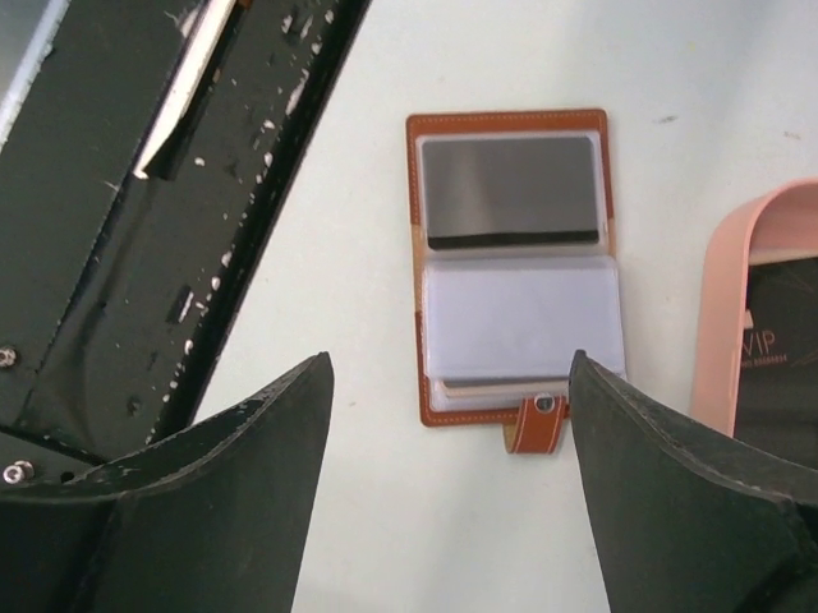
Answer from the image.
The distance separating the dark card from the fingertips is 147 mm.
